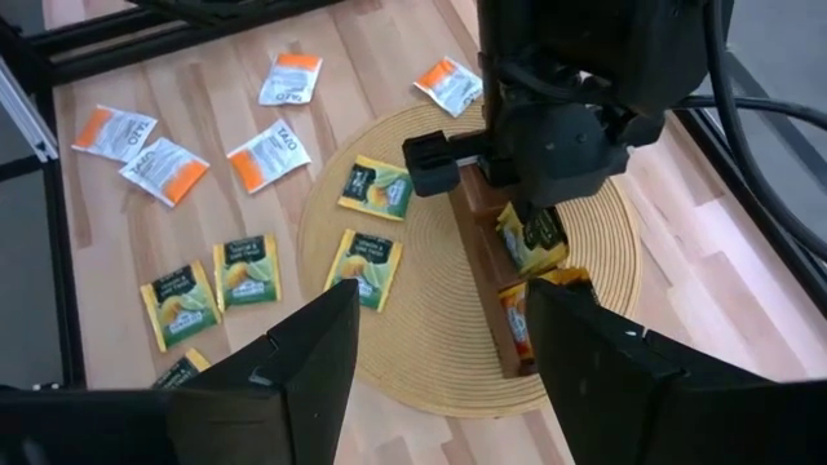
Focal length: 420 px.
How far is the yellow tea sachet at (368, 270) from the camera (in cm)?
45.6
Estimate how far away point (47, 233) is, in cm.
46.5
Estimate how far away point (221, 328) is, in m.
0.429
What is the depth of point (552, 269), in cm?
39.3
